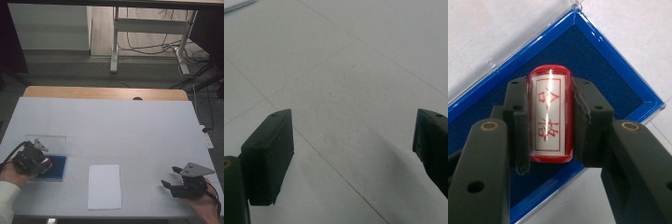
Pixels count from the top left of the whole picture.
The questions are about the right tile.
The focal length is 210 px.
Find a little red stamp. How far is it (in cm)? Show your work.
Position in the image: (550, 116)
Edge pixels: (550, 65), (550, 162)
Size in pixels = 162 - 65 = 97 px
Real size ≈ 4.8 cm
Distance from the camera = focal length * real size / size in pixels = 210 * 4.8 / 97 = 10.4 cm
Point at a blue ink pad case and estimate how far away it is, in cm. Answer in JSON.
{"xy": [599, 72], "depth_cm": 13.1}
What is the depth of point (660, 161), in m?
0.062
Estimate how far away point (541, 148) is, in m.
0.100
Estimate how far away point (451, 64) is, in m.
0.154
